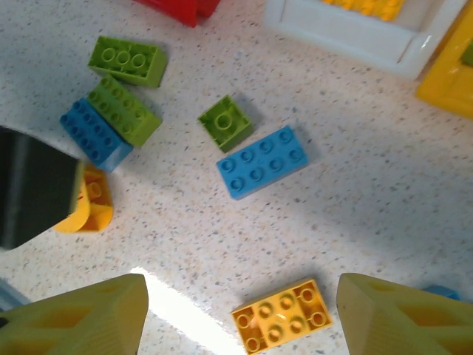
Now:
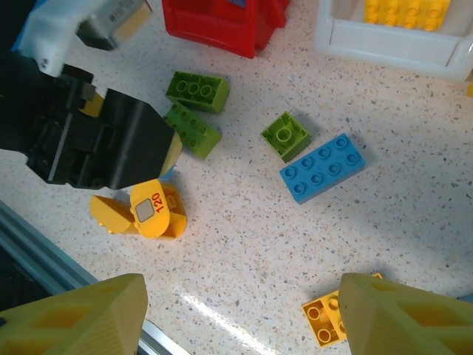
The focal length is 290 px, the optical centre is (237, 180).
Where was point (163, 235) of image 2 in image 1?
[82, 229]
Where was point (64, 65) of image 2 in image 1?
out of view
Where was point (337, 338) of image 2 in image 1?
[265, 347]
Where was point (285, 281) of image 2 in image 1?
[217, 283]
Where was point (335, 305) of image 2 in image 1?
[267, 312]
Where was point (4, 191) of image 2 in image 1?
out of view
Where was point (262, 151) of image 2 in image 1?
[200, 138]
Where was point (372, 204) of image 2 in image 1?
[312, 204]
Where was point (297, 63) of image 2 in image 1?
[245, 39]
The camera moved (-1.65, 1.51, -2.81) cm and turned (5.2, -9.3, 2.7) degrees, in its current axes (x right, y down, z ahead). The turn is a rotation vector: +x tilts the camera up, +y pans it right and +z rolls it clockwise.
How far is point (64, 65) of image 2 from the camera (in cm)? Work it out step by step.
Match in image 1: out of view, so can't triangulate
Depth by eye ≈ 16.8 cm
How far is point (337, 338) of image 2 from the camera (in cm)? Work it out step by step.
Match in image 1: (265, 347)
Lens distortion: small
Corrected for the turn = (265, 347) rotated by (-5.2, 9.3, -2.7) degrees = (326, 388)
Parallax in y = 388 - 338 = 50 px
Pixels from centre = 388 - 180 = 208 px
Depth = (focal length · move down - pixels from centre · move ahead) / parallax = (290 · 1.51 - 208 · (-2.81)) / 50 = (437.9 - (-584.48)) / 50 = 1022.38 / 50 = 20.4 cm
